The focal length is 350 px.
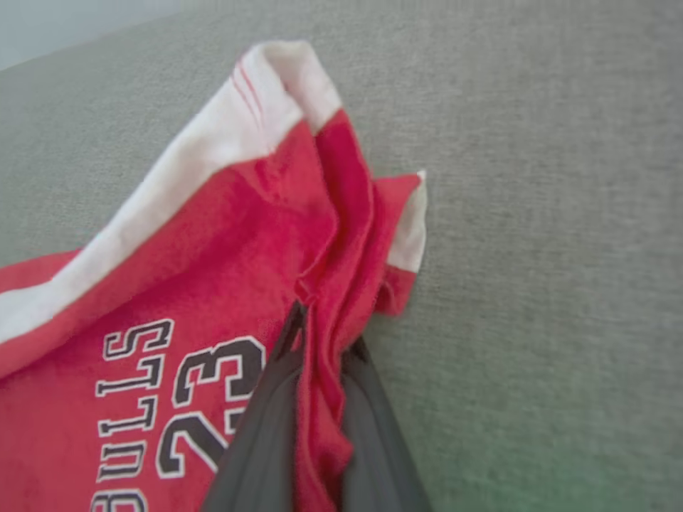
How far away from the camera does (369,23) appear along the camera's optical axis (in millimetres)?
154

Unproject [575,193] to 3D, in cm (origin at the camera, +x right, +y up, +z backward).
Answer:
(6.5, 1.7, -10.0)

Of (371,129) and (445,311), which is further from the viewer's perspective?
(371,129)

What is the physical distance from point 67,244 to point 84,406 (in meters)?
0.083

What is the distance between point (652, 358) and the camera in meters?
0.082

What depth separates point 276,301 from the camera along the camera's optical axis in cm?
10.6

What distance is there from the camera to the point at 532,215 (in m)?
0.101

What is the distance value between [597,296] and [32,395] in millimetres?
188

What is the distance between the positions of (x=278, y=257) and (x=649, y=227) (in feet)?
0.328

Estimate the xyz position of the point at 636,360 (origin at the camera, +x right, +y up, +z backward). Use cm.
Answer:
(6.9, -2.4, -8.3)

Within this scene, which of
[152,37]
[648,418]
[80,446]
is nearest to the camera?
[648,418]

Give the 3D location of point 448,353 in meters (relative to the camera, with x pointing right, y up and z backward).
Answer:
(0.028, -0.026, -0.095)

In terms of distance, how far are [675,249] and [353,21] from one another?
0.147m

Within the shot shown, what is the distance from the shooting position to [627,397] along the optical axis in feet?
0.266

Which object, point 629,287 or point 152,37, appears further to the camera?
point 152,37

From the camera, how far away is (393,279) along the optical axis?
0.103 meters

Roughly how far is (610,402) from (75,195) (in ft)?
0.739

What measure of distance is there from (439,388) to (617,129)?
0.090 metres

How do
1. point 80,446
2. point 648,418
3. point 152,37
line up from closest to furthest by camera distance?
point 648,418 < point 80,446 < point 152,37

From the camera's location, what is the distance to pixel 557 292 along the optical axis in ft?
0.303

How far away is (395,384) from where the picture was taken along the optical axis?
97 millimetres

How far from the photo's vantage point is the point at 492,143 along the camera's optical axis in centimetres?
11.2
